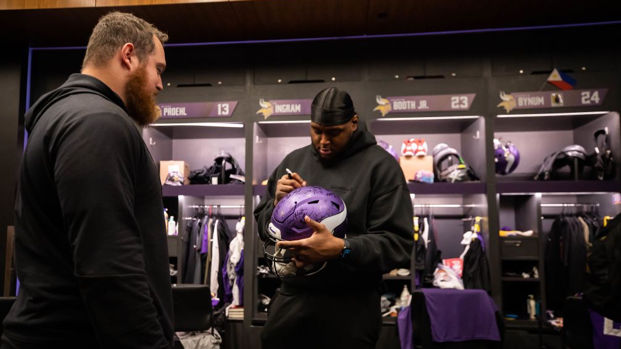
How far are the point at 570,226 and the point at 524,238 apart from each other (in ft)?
1.67

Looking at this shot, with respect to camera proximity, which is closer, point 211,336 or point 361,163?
point 361,163

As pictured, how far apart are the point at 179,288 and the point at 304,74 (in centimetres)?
256

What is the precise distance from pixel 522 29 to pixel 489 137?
119cm

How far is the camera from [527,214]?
4.58 meters

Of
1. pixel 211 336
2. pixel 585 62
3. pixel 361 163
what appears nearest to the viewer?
pixel 361 163

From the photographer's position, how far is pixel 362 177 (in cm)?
187

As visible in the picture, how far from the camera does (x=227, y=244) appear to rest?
4.86 meters

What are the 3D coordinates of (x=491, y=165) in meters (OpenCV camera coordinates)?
(1.71, -0.08, 4.41)

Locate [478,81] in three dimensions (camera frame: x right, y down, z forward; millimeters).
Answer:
(1626, -901, 4530)

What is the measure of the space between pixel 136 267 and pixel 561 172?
470 cm

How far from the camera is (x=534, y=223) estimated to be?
14.5 ft

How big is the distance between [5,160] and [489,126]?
191 inches

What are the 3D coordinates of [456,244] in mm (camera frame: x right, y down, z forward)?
(1581, 760, 5004)

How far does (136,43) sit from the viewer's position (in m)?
1.28

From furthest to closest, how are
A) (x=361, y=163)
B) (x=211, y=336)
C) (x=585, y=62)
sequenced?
(x=585, y=62)
(x=211, y=336)
(x=361, y=163)

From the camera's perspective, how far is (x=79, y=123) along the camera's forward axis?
102 cm

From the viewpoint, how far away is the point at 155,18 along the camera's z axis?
4369 mm

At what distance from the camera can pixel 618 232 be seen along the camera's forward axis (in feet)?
7.43

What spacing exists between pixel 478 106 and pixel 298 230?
341 centimetres

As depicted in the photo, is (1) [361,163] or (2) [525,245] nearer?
(1) [361,163]

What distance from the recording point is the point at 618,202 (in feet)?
14.3

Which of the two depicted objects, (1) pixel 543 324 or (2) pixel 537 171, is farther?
(2) pixel 537 171
